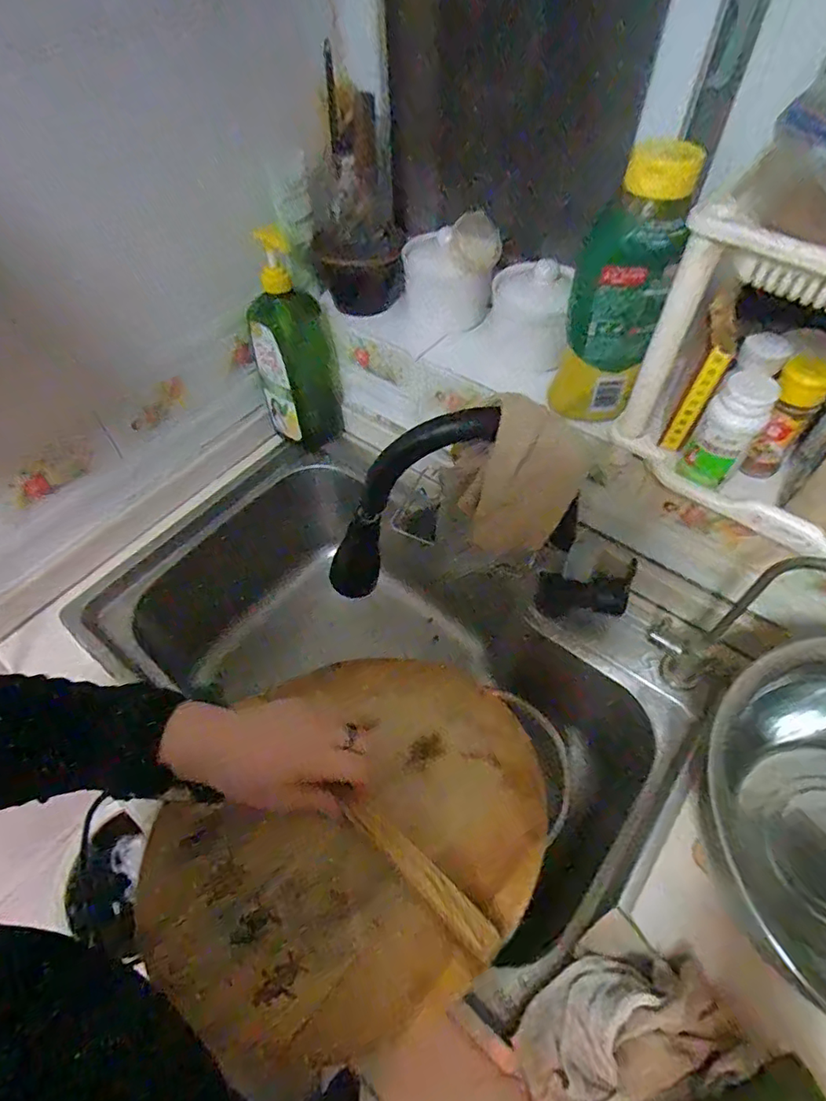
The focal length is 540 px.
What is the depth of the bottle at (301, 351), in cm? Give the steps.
Opposite edges: (262, 226), (317, 449)
Real span ≈ 31.1 cm
Span in the image = √((317 − 262)² + (449 − 226)²) = 230 px
Distance from the camera = focal length × real span ÷ span in the image = 540 × 31.1 ÷ 230 = 73.0 cm
